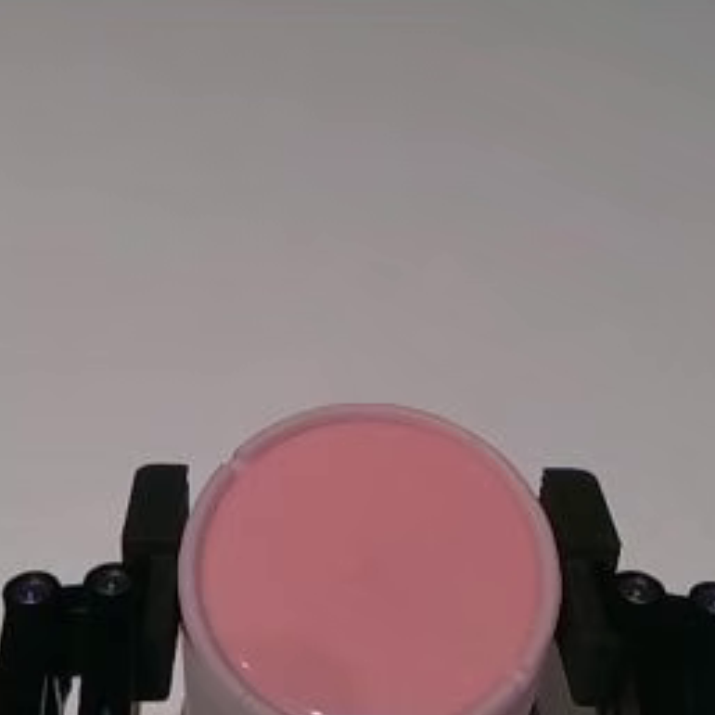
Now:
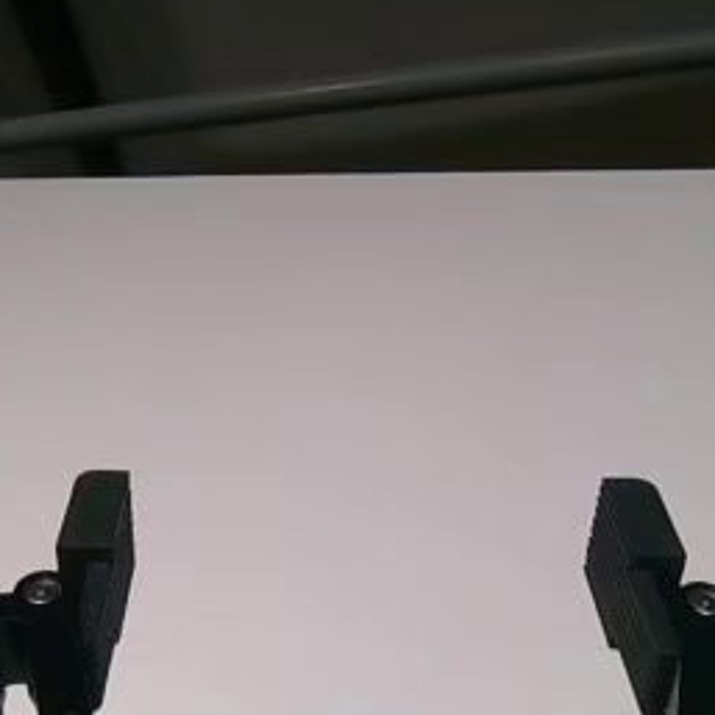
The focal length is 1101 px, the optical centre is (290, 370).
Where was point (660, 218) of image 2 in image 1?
out of view
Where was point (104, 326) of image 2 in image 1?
[546, 34]
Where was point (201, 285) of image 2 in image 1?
[675, 2]
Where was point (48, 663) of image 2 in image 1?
on the gripper
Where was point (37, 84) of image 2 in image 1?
out of view
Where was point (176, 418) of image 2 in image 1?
[656, 181]
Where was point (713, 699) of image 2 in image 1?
on the gripper
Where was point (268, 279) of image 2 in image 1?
out of view
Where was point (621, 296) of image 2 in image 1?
out of view
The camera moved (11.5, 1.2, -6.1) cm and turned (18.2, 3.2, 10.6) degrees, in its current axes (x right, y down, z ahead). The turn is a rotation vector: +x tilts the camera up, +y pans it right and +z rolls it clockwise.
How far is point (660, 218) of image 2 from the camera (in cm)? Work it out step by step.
Same point in image 1: out of view, so can't triangulate
Depth ≈ 37.4 cm
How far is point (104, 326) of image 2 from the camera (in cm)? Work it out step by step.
Same point in image 1: (546, 34)
Lens distortion: small
Without the rotation = (546, 34) rotated by (-18.2, -3.2, -10.6) degrees = (440, 360)
Parallax in x = 440 - 104 = 336 px
Pixels from centre = 440 - 290 = 150 px
Depth = (focal length * move right - pixels from centre * move ahead) / parallax = (1101 * 11.5 - 150 * (-6.1)) / 336 = (12661.5 - (-915)) / 336 = 13576.5 / 336 = 40.4 cm
